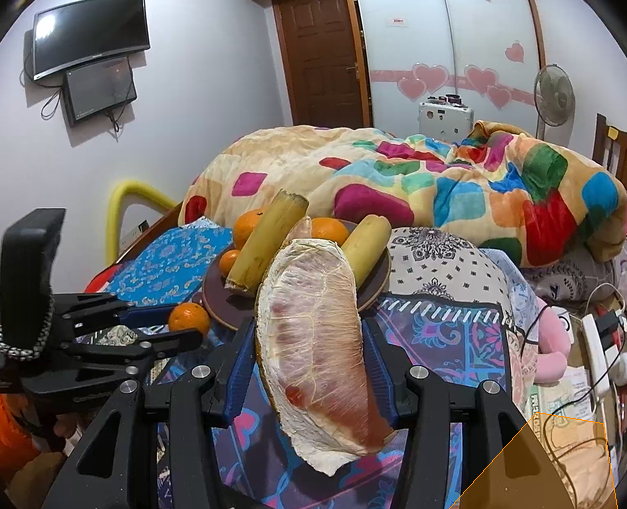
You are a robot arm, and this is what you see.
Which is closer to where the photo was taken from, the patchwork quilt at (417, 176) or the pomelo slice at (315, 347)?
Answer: pomelo slice
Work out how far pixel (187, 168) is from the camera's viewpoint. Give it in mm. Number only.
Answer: 1436
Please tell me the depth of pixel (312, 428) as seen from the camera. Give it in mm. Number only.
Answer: 90
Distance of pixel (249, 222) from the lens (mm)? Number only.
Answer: 267
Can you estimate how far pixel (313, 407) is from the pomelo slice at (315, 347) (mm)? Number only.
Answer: 27
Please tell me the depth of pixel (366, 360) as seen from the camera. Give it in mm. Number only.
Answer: 100
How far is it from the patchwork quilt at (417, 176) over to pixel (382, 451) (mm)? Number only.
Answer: 547
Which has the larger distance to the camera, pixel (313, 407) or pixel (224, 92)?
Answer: pixel (224, 92)
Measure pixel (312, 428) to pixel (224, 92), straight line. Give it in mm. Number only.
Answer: 2146
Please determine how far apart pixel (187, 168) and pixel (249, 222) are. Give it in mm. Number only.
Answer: 1486
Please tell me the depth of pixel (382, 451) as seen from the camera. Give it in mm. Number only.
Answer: 117
